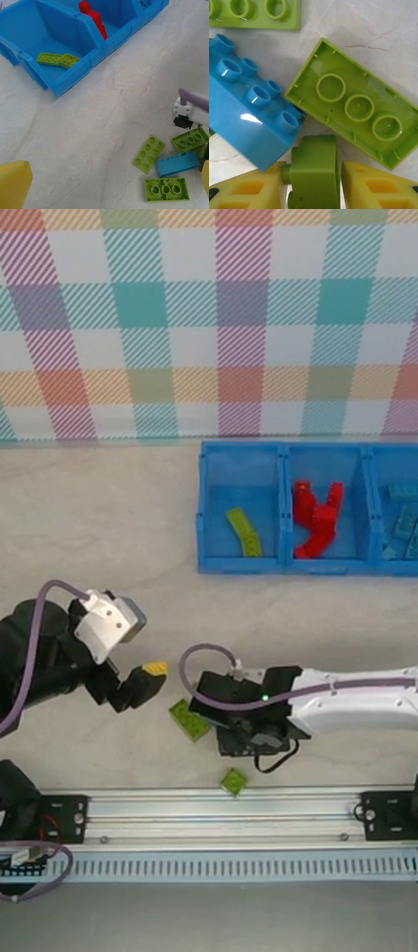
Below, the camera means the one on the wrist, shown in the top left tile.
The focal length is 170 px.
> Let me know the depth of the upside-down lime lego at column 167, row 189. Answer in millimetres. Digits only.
258
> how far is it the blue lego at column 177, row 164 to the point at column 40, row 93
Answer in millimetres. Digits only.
328
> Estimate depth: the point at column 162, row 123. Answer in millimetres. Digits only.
334
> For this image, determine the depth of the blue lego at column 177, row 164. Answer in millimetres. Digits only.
259
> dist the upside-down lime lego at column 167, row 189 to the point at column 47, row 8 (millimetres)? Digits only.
464
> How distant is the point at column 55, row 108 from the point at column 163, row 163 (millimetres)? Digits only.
248
